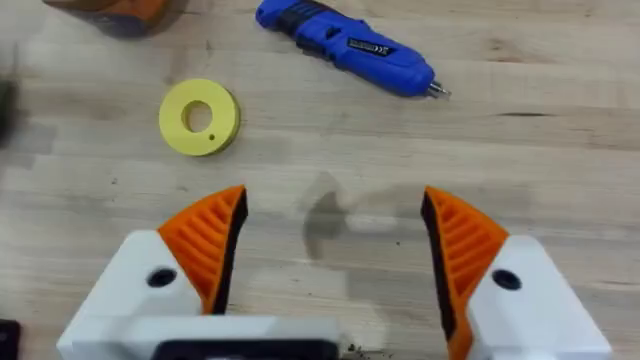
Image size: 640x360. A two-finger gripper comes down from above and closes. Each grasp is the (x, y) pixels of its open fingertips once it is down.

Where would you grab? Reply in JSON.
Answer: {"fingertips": [[179, 160], [201, 120]]}

